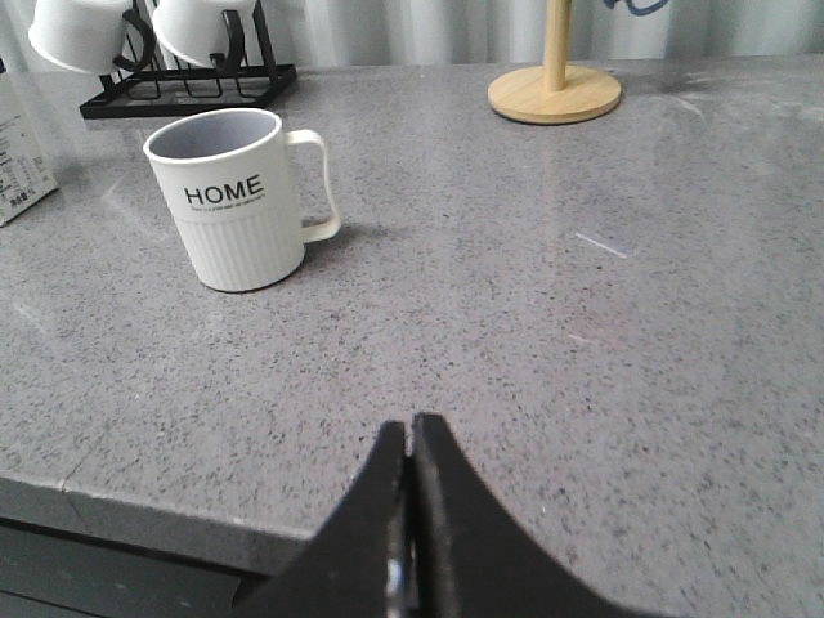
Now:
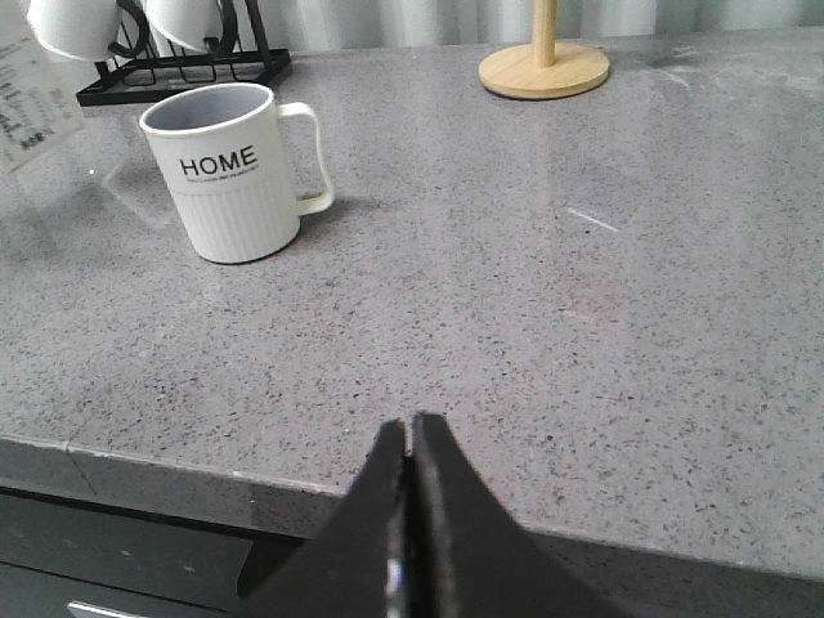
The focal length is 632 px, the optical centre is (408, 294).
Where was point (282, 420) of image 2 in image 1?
[285, 463]
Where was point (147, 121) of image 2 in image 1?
[151, 148]
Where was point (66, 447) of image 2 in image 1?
[62, 486]
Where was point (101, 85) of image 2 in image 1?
[104, 98]
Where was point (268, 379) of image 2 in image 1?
[271, 418]
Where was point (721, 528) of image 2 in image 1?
[741, 595]
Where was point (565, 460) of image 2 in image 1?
[579, 516]
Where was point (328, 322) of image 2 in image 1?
[334, 358]
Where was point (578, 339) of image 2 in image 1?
[591, 383]
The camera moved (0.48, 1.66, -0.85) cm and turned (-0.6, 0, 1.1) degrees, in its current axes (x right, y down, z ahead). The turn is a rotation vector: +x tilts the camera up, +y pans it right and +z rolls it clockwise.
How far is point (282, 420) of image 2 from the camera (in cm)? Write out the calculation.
In image 1: (285, 463)
Lens distortion: small
With the camera's turn undone = (285, 463) rotated by (0.6, 0, -1.1) degrees = (289, 458)
Shift in y = 458 - 420 = 38 px
Pixels from centre = 458 - 294 = 164 px
Depth = (focal length · move down - pixels from centre · move ahead) / shift = (632 · 1.66 - 164 · (-0.85)) / 38 = (1049.12 - (-139.4)) / 38 = 1188.52 / 38 = 31.3 cm
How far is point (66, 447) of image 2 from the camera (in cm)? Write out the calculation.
In image 1: (62, 486)
Lens distortion: small
With the camera's turn undone = (62, 486) rotated by (0.6, 0, -1.1) degrees = (67, 485)
Shift in y = 485 - 447 = 38 px
Pixels from centre = 485 - 294 = 191 px
Depth = (focal length · move down - pixels from centre · move ahead) / shift = (632 · 1.66 - 191 · (-0.85)) / 38 = (1049.12 - (-162.35)) / 38 = 1211.47 / 38 = 31.9 cm
